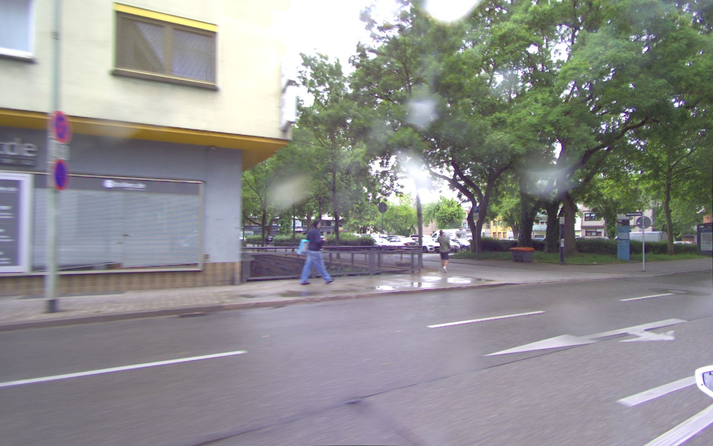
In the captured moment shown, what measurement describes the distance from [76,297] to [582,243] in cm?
2901

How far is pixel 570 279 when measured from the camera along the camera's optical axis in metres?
12.5

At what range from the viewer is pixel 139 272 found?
9198 mm

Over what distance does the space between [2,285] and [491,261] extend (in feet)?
66.9

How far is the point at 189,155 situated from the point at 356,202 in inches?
1786

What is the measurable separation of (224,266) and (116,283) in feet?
8.36

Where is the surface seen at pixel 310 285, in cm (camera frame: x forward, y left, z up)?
(1015, 136, -160)

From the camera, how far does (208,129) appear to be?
29.7ft

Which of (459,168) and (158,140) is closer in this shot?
(158,140)

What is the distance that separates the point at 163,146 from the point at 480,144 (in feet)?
35.0

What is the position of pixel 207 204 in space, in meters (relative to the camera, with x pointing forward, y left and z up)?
(9.90, 4.10, 0.54)

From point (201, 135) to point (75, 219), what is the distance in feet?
11.3

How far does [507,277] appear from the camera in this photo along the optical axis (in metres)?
12.2

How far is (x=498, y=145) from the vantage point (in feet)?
43.7

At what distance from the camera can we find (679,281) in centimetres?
1245

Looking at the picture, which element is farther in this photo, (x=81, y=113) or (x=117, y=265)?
(x=117, y=265)

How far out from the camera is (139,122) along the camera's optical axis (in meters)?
8.42

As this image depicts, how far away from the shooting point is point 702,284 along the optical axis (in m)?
11.9

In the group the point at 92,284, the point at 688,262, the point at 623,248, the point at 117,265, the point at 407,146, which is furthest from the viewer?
the point at 623,248

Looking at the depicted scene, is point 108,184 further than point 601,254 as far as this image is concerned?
No

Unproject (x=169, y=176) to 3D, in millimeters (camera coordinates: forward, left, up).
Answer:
(9483, 4930, 1224)

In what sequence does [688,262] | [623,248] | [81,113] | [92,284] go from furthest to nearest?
[623,248]
[688,262]
[92,284]
[81,113]

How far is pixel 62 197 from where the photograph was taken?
8583 millimetres
